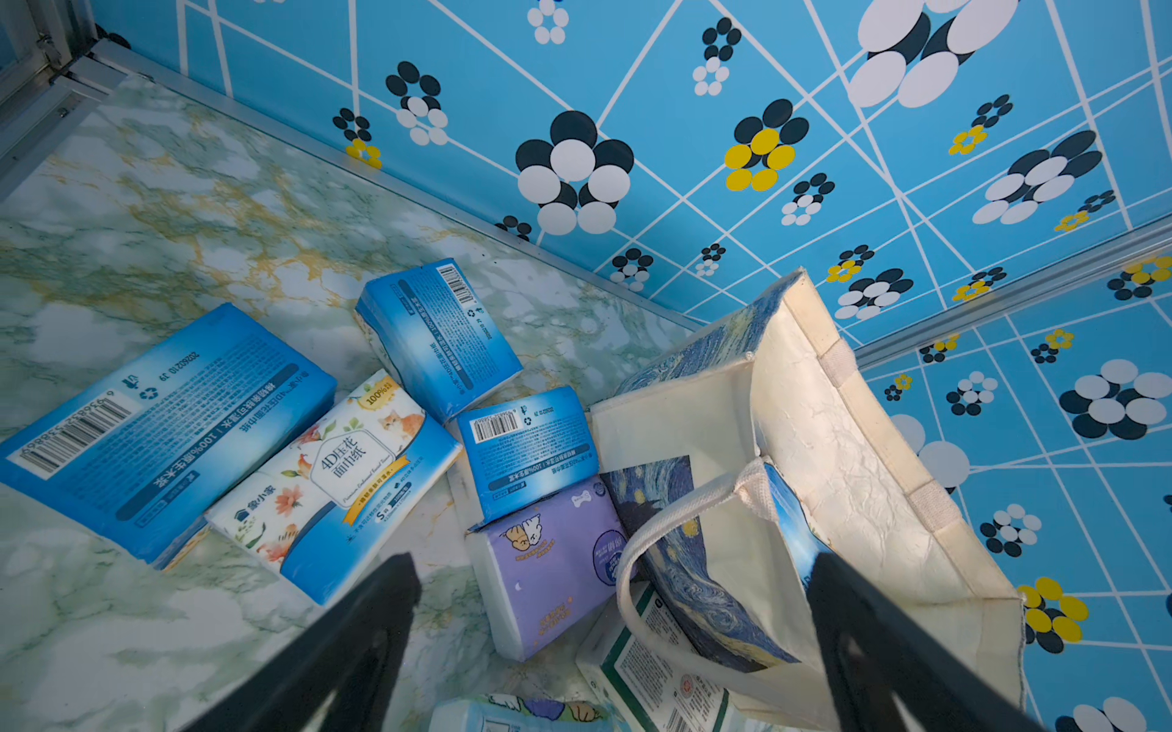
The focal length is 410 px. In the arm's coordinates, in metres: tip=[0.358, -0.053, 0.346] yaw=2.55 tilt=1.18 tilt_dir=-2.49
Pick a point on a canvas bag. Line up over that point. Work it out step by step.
Canvas bag: pixel (775, 398)
Where the gripper would land: (341, 621)
Gap right in the image ≈ 0.311 m
Gap up in the image ≈ 0.186 m
Image right, in the arm's axes = (cos(yaw), sin(yaw)) = (cos(2.55), sin(2.55)) = (-0.830, 0.558)
Image up, in the arm's axes = (-sin(yaw), cos(yaw)) = (-0.558, -0.830)
Move = gap right × image right + gap up × image up = 0.311 × (-0.830, 0.558) + 0.186 × (-0.558, -0.830) = (-0.362, 0.019) m
Goal = tip + move = (0.358, -0.053) + (-0.362, 0.019) = (-0.004, -0.034) m
Length of the move = √((-0.362)² + 0.019²) = 0.362 m
Lined up already (within 0.02 m)? 0.362 ≥ 0.02, so no
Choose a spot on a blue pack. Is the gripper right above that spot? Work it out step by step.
Blue pack: pixel (144, 448)
Where the gripper would land: (341, 621)
Gap right in the image ≈ -0.138 m
Gap up in the image ≈ 0.074 m
Image right, in the arm's axes = (cos(yaw), sin(yaw)) = (cos(2.55), sin(2.55)) = (-0.830, 0.558)
Image up, in the arm's axes = (-sin(yaw), cos(yaw)) = (-0.558, -0.830)
Move = gap right × image right + gap up × image up = -0.138 × (-0.830, 0.558) + 0.074 × (-0.558, -0.830) = (0.073, -0.138) m
Goal = tip + move = (0.358, -0.053) + (0.073, -0.138) = (0.431, -0.191) m
Length of the move = √(0.073² + (-0.138)²) = 0.156 m
Lined up (within 0.02 m)? 0.156 ≥ 0.02, so no
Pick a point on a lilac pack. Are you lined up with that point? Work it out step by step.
Lilac pack: pixel (543, 555)
Where the gripper would land: (341, 621)
Gap right in the image ≈ 0.134 m
Gap up in the image ≈ 0.048 m
Image right, in the arm's axes = (cos(yaw), sin(yaw)) = (cos(2.55), sin(2.55)) = (-0.830, 0.558)
Image up, in the arm's axes = (-sin(yaw), cos(yaw)) = (-0.558, -0.830)
Move = gap right × image right + gap up × image up = 0.134 × (-0.830, 0.558) + 0.048 × (-0.558, -0.830) = (-0.138, 0.035) m
Goal = tip + move = (0.358, -0.053) + (-0.138, 0.035) = (0.220, -0.018) m
Length of the move = √((-0.138)² + 0.035²) = 0.142 m
Lined up (within 0.02 m)? 0.142 ≥ 0.02, so no
